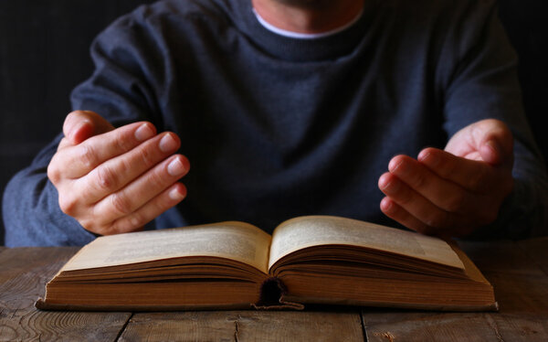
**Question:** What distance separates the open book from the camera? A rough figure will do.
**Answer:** 49 cm

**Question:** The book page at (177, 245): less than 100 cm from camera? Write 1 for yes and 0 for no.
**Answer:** 1

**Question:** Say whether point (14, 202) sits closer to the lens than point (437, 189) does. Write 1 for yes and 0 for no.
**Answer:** 0

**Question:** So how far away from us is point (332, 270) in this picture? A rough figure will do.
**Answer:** 50 cm

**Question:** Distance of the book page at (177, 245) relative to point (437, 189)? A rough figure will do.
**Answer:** 19 cm

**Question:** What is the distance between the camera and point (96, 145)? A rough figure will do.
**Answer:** 56 cm

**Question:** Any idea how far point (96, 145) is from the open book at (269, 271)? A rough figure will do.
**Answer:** 16 cm

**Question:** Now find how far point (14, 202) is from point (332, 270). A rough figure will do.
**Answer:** 35 cm

